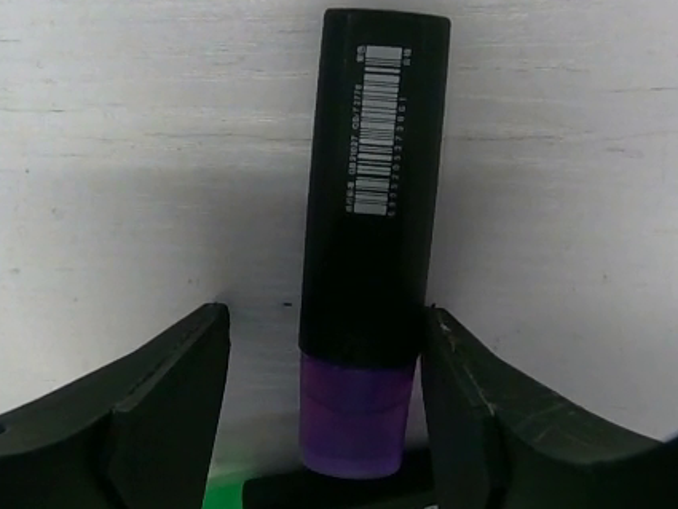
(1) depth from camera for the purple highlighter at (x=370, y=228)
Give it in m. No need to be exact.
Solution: 0.12 m
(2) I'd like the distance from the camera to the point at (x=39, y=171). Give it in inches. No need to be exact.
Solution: 6 in
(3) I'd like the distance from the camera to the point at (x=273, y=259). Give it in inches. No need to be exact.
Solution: 6 in
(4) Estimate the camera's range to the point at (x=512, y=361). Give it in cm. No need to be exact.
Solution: 15 cm
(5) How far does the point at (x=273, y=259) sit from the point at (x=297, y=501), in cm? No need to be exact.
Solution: 6 cm
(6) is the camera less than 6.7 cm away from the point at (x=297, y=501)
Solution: Nope
